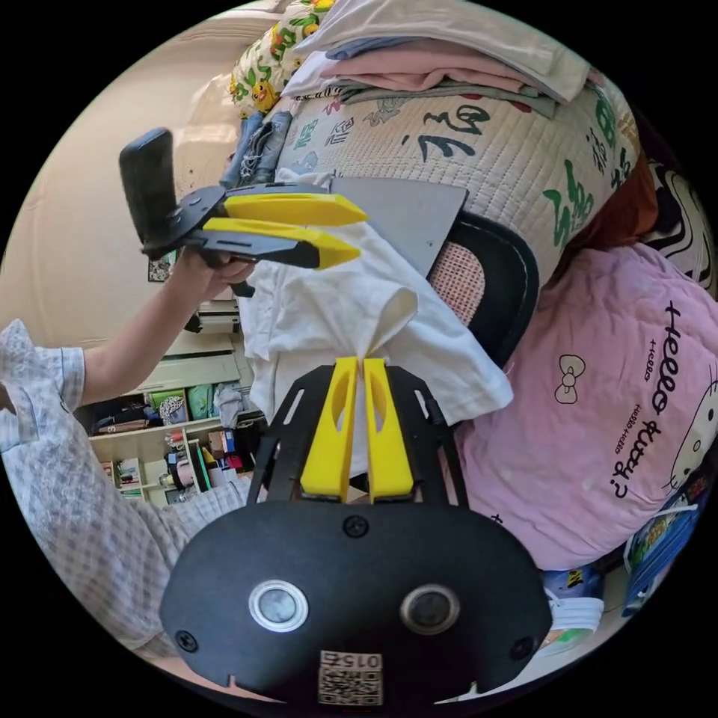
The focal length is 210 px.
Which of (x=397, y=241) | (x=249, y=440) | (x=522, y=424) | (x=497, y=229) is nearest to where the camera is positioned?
(x=497, y=229)

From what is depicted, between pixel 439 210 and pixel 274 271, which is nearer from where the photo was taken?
pixel 439 210

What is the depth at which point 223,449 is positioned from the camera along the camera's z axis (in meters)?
1.700

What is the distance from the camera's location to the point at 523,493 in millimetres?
360

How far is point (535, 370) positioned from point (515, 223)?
0.296 m

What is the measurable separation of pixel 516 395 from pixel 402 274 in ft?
1.157

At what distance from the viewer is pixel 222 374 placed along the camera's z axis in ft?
7.008

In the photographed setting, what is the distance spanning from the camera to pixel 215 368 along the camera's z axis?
6.983ft

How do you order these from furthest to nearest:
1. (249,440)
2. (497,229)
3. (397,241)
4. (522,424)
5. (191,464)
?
1. (249,440)
2. (191,464)
3. (522,424)
4. (397,241)
5. (497,229)

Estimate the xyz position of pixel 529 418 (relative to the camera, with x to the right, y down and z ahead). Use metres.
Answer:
(0.345, 0.105, 0.334)

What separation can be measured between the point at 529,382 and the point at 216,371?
2.669 metres

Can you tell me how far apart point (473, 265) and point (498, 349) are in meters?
0.079

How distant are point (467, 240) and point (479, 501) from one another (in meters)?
0.612

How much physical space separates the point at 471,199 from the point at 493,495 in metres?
0.616

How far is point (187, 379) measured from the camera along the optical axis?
184.8 cm

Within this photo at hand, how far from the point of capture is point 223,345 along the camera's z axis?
2333 millimetres

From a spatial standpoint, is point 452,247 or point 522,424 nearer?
point 452,247

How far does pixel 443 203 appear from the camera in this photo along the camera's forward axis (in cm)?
15.5

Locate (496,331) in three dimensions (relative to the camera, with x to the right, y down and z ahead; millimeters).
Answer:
(123, -31, 163)

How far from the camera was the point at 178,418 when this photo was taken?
1.601 m

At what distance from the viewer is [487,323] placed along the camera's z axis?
0.543ft

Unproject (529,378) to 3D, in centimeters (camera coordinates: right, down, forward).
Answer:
(33.0, 2.3, 32.8)
